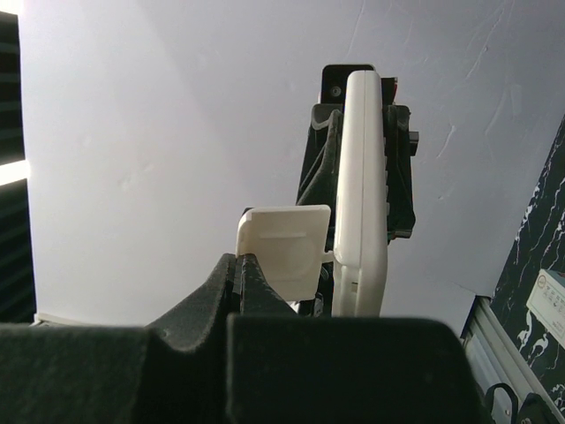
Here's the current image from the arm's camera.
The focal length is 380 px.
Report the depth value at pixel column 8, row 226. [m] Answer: 2.258 metres
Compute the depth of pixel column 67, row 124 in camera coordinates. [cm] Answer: 72.9 centimetres
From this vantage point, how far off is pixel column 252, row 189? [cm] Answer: 71.9 centimetres
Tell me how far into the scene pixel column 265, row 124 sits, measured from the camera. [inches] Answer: 26.7 inches
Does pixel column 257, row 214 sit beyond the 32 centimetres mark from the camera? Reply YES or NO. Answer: NO
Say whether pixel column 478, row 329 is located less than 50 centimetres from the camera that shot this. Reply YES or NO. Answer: NO
